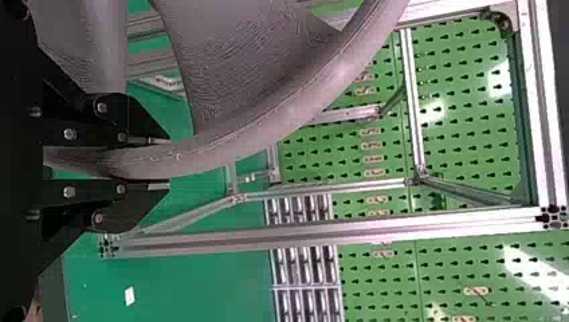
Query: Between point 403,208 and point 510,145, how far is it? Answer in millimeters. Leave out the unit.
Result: 416
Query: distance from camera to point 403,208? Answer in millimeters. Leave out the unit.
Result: 1044
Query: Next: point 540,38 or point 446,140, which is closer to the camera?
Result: point 540,38
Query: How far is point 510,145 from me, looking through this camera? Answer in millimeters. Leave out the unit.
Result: 979
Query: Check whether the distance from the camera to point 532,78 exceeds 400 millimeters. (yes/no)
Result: No.
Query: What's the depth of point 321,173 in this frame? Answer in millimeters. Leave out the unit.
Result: 1093
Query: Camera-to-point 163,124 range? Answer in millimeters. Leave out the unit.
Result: 471
